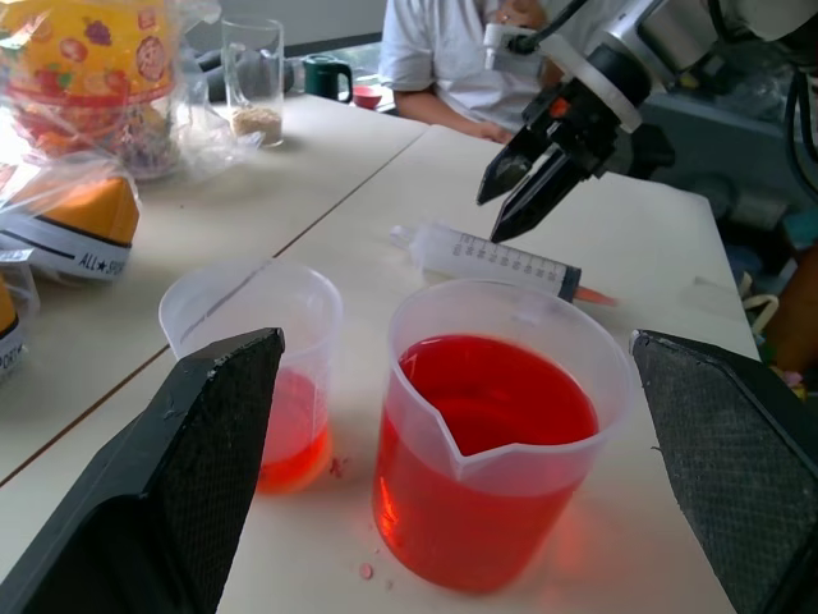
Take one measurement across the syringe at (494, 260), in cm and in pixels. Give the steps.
True size ≈ 16.3 cm
Edge pixels: (392, 238), (580, 280)
Size in pixels = sqrt((580 - 392)^2 + (280 - 238)^2) = 193 px
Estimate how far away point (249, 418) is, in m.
0.083
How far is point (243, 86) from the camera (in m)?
0.546
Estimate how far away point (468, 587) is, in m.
0.211
